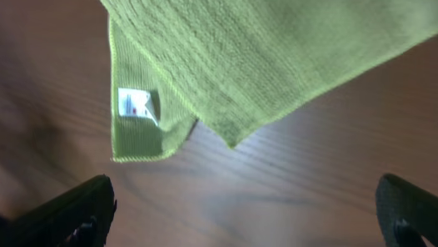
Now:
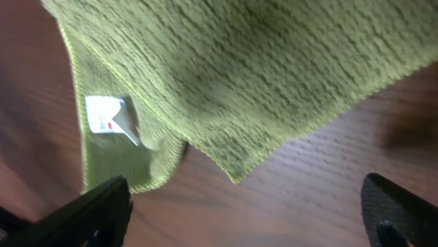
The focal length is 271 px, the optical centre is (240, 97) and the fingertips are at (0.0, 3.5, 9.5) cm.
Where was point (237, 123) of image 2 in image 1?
[235, 111]
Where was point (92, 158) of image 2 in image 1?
[118, 134]
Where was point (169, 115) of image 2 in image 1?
[194, 104]
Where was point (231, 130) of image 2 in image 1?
[230, 116]
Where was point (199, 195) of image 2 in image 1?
[192, 167]
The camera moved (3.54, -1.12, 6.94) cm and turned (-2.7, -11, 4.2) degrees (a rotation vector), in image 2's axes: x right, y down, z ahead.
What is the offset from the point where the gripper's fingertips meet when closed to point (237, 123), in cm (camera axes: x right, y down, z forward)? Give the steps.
Same point in image 1: (235, 111)
Lens distortion: small
Without the rotation = (235, 111) rotated by (2.7, 11, -4.2) degrees = (288, 97)
Shift in x = 288 - 237 = 51 px
Pixels from centre = 288 - 240 = 48 px
Depth = (focal length * move right - pixels from centre * move ahead) / shift = (271 * 3.54 - 48 * 6.94) / 51 = (959.34 - 333.12) / 51 = 626.22 / 51 = 12.3 cm
Right of the camera = (x - centre x) * depth / focal length = (237 - 240) * 12.3 / 271 = -0.1 cm
Down from the camera = (y - centre y) * depth / focal length = (123 - 97) * 12.3 / 271 = 1.2 cm
From the fingertips = (right, down, depth) - fingertips = (-0.1, 1.2, 12.3) - (0.0, 3.5, 9.5) = (-0.1, -2.3, 2.8) cm
Would the fingertips close on that exact spot? no
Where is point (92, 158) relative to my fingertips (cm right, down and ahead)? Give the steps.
Same point in image 1: (118, 134)
Lens distortion: small
Without the rotation = (118, 134) rotated by (2.7, 11, -4.2) degrees = (179, 126)
Shift in x = 179 - 92 = 87 px
Pixels from centre = 179 - 240 = -61 px
Depth = (focal length * move right - pixels from centre * move ahead) / shift = (271 * 3.54 - (-61) * 6.94) / 87 = (959.34 - (-423.34)) / 87 = 1382.68 / 87 = 15.9 cm
Right of the camera = (x - centre x) * depth / focal length = (92 - 240) * 15.9 / 271 = -8.7 cm
Down from the camera = (y - centre y) * depth / focal length = (158 - 97) * 15.9 / 271 = 3.6 cm
From the fingertips = (right, down, depth) - fingertips = (-8.7, 3.6, 15.9) - (0.0, 3.5, 9.5) = (-8.7, 0.1, 6.4) cm
Would the fingertips close on that exact spot? no
